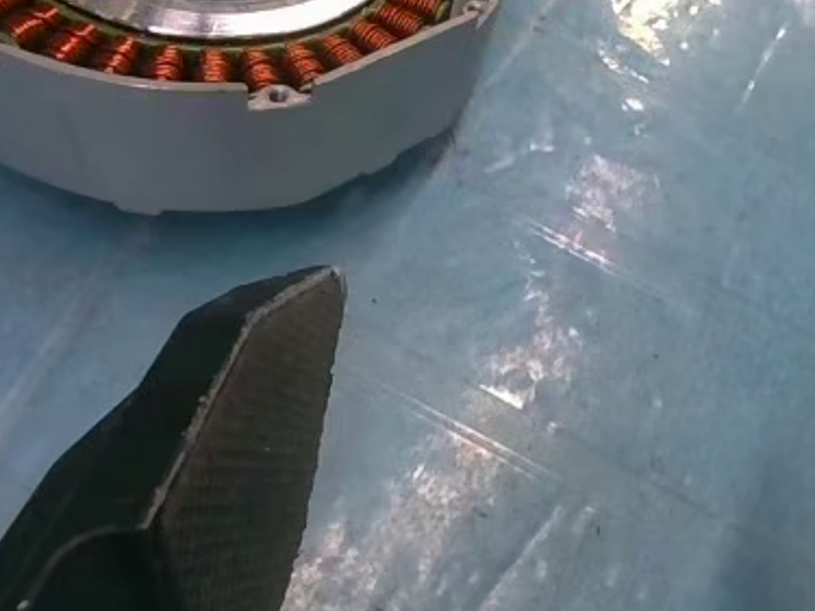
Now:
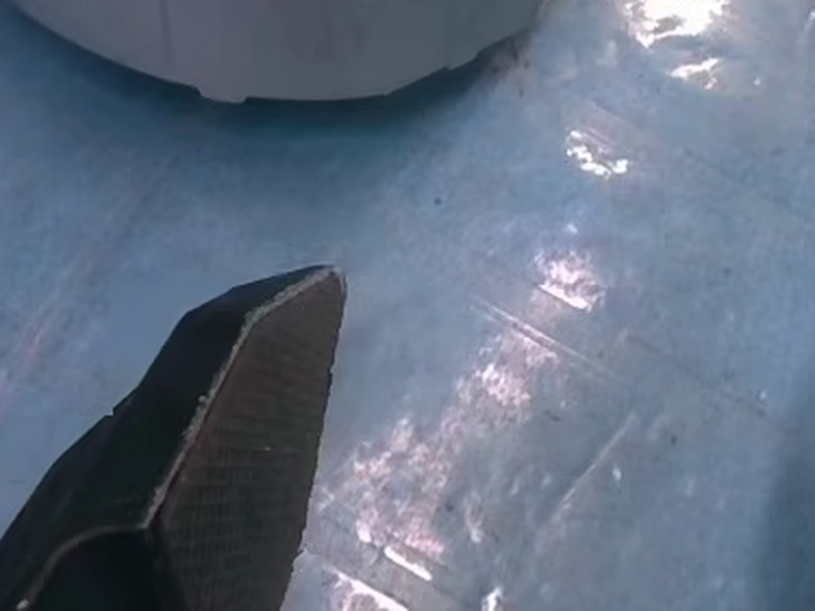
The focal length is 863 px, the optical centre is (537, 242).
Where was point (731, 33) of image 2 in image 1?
[668, 109]
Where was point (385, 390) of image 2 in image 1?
[318, 495]
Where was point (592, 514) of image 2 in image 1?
[516, 610]
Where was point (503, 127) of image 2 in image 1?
[438, 220]
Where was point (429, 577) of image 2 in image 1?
out of view
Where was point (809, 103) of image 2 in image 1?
[743, 177]
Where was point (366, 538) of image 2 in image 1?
out of view
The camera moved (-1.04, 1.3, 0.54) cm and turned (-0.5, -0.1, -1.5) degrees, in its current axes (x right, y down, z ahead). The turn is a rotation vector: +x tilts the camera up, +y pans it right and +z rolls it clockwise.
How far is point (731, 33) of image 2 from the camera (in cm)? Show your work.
Match in image 1: (668, 109)
Lens distortion: small
With the camera's turn undone = (668, 109) rotated by (0.5, 0.1, 1.5) degrees = (673, 105)
Parallax in y = 105 - 33 = 72 px
Pixels from centre = 105 - 242 = -137 px
Depth = (focal length · move down - pixels from centre · move ahead) / parallax = (863 · 1.3 - (-137) · 0.54) / 72 = (1121.9 - (-73.98)) / 72 = 1195.88 / 72 = 16.6 cm
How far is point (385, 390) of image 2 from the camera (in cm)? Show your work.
Match in image 1: (318, 495)
Lens distortion: small
With the camera's turn undone = (318, 495) rotated by (0.5, 0.1, 1.5) degrees = (314, 481)
Parallax in y = 481 - 390 = 91 px
Pixels from centre = 481 - 242 = 239 px
Depth = (focal length · move down - pixels from centre · move ahead) / parallax = (863 · 1.3 - 239 · 0.54) / 91 = (1121.9 - 129.06) / 91 = 992.84 / 91 = 10.9 cm
